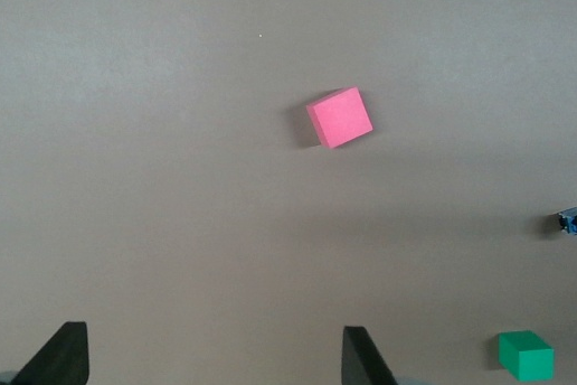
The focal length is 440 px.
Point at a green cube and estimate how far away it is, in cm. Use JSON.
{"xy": [526, 355], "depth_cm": 61.7}
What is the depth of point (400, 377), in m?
0.68
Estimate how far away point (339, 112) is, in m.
0.55
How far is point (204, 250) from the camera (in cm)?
64.0
